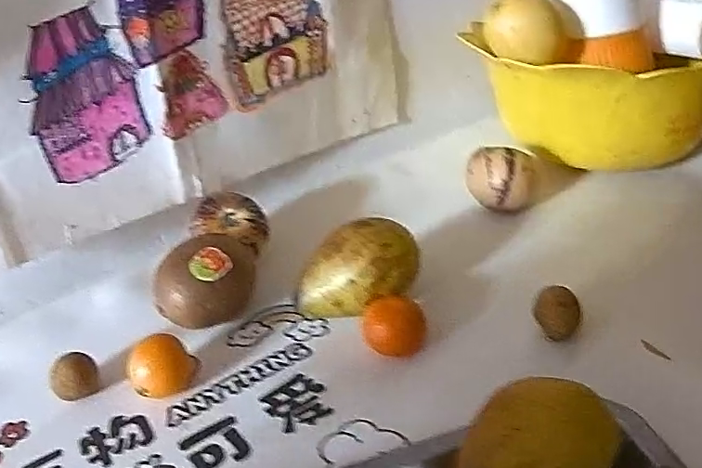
Query: Tell me the distance from the viewpoint to the orange at pixel [392, 321]. No need to be exact.
Result: 36 cm
Query: How wide must the gripper open to fit around the orange at pixel [392, 321]? No need to be exact.
Result: 3 cm
Query: Looking at this photo, what's the depth of the bowl at pixel [608, 120]? No need to be exact.
Result: 44 cm
